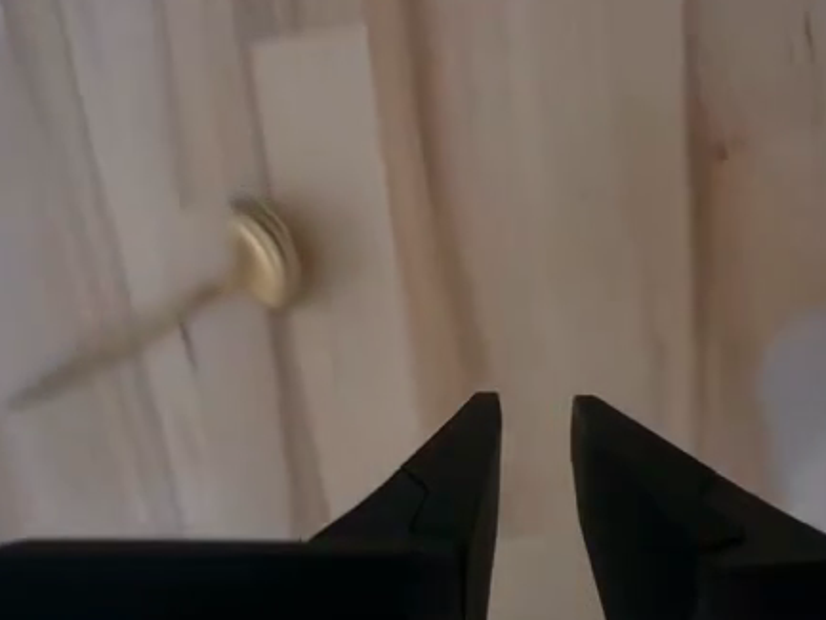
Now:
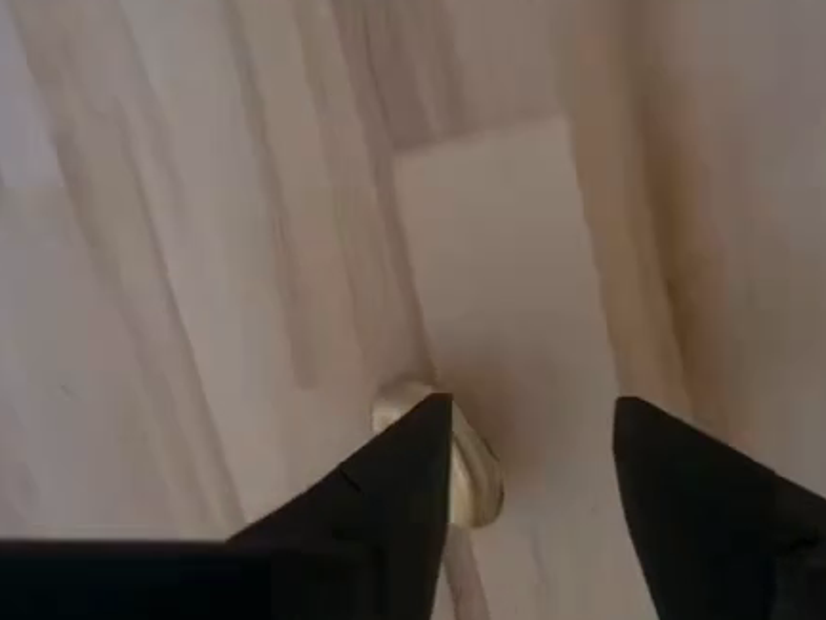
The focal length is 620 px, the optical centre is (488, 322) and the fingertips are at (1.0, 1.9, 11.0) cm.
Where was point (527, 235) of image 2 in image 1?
[337, 104]
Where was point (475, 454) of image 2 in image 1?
[290, 255]
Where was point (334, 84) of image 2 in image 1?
out of view
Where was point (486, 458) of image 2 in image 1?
[296, 262]
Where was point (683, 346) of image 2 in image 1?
[431, 191]
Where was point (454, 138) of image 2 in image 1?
[294, 31]
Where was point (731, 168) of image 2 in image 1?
[463, 71]
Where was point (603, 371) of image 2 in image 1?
[381, 205]
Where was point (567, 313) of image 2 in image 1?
[358, 160]
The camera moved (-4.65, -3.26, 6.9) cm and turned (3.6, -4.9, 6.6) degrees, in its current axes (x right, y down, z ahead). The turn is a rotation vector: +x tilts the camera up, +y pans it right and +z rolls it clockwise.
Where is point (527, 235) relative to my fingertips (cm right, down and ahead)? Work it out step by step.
Same point in image 1: (337, 104)
Lens distortion: small
Corrected for the turn = (337, 104) rotated by (-3.6, 4.9, -6.6) degrees = (374, 165)
Disparity in x = 374 - 527 = -153 px
Pixels from centre = 374 - 488 = -114 px
Depth = (focal length × move right - pixels from centre × move ahead) / disparity = (620 × (-4.65) - (-114) × 6.9) / (-153) = (-2883 - (-786.6)) / (-153) = -2096.4 / (-153) = 13.7 cm
Right of the camera = (x - centre x) × depth / focal length = (527 - 488) × 13.7 / 620 = 0.9 cm
Down from the camera = (y - centre y) × depth / focal length = (235 - 322) × 13.7 / 620 = -1.9 cm
Offset = (right, down, depth) - fingertips = (0.9, -1.9, 13.7) - (1.0, 1.9, 11.0) = (-0.1, -3.8, 2.7) cm
Between the fingers? no
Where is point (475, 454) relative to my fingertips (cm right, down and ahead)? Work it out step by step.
Same point in image 1: (290, 255)
Lens distortion: small
Corrected for the turn = (290, 255) rotated by (-3.6, 4.9, -6.6) degrees = (344, 315)
Disparity in y = 315 - 454 = -139 px
Pixels from centre = 315 - 322 = -7 px
Depth = (focal length × move down - pixels from centre × move ahead) / disparity = (620 × (-3.26) - (-7) × 6.9) / (-139) = (-2021.2 - (-48.3)) / (-139) = -1972.9 / (-139) = 14.2 cm
Right of the camera = (x - centre x) × depth / focal length = (475 - 488) × 14.2 / 620 = -0.3 cm
Down from the camera = (y - centre y) × depth / focal length = (454 - 322) × 14.2 / 620 = 3.0 cm
Offset = (right, down, depth) - fingertips = (-0.3, 3.0, 14.2) - (1.0, 1.9, 11.0) = (-1.3, 1.1, 3.2) cm
Between the fingers? no
